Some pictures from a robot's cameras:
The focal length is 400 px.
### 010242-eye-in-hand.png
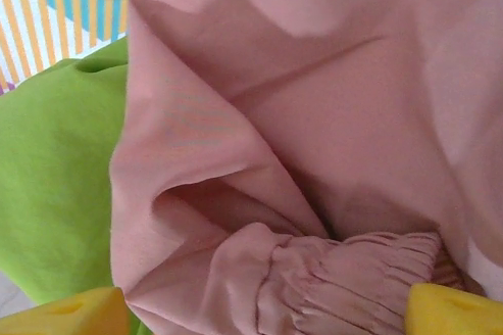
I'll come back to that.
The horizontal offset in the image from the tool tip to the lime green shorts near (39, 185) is 7.9 cm left.
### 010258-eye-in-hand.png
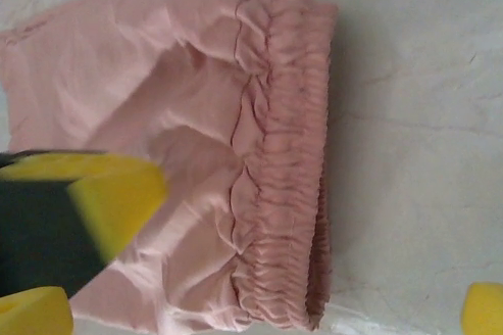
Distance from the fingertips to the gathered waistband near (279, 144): 9.3 cm.
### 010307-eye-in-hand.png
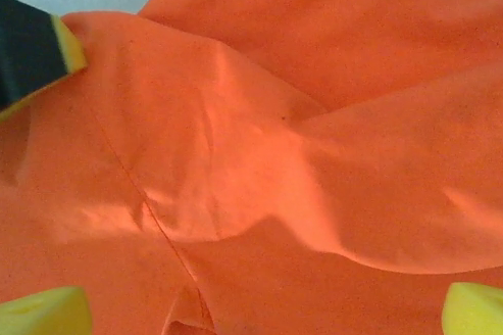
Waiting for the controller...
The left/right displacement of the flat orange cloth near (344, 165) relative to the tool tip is 4.7 cm right.
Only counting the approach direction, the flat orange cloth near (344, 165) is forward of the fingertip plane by 13.3 cm.
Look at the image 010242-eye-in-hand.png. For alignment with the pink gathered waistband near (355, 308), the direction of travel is right.
